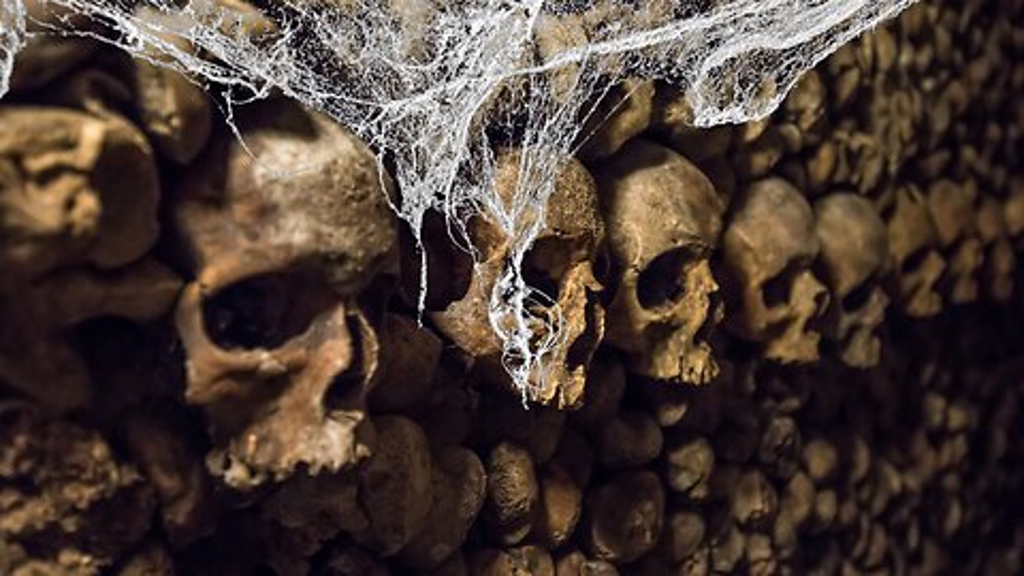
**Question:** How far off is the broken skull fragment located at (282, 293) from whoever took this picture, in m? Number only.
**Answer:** 0.878

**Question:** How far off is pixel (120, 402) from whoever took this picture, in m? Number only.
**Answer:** 0.873

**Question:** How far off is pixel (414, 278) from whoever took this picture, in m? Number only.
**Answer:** 0.970

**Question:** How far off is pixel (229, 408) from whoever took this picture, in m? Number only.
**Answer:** 0.870

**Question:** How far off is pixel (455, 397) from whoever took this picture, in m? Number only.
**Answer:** 1.002

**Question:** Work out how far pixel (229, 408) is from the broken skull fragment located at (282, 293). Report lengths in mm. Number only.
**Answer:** 56

